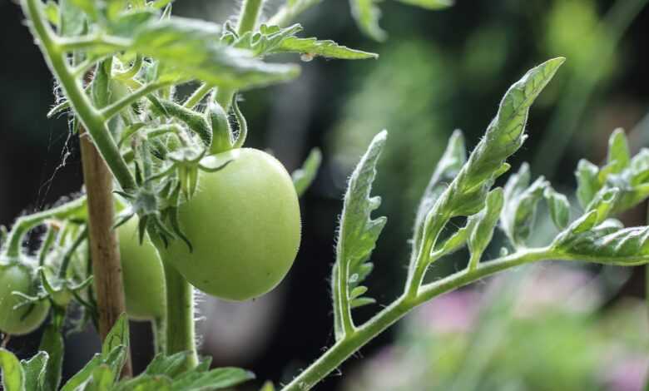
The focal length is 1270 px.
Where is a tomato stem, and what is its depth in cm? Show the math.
Position in the image: (180, 315)
Opposite edges: (172, 266), (186, 368)
Apparent span = √((186 - 172)² + (368 - 266)²) = 103 px
Physical span ≈ 4.6 cm
Depth = focal length · physical span / apparent span = 1270 · 4.6 / 103 = 56.7 cm
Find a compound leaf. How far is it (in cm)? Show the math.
Position in the image: (357, 230)
Opposite edges: (337, 337), (375, 136)
Apparent span = √((375 - 337)² + (337 - 136)²) = 205 px
Physical span ≈ 9.0 cm
Depth = focal length · physical span / apparent span = 1270 · 9.0 / 205 = 55.8 cm
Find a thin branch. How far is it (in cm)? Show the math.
Position in the image: (131, 99)
Opposite edges: (101, 115), (169, 82)
Apparent span = √((169 - 101)² + (115 - 82)²) = 76 px
Physical span ≈ 2.8 cm
Depth = focal length · physical span / apparent span = 1270 · 2.8 / 76 = 46.8 cm
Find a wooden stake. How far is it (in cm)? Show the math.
Position in the image: (102, 240)
Opposite edges: (82, 129), (122, 375)
Apparent span = √((122 - 82)² + (375 - 129)²) = 249 px
Physical span ≈ 11.3 cm
Depth = focal length · physical span / apparent span = 1270 · 11.3 / 249 = 57.6 cm
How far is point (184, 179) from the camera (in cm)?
48.6
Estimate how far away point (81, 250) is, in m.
0.615
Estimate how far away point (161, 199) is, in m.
0.490
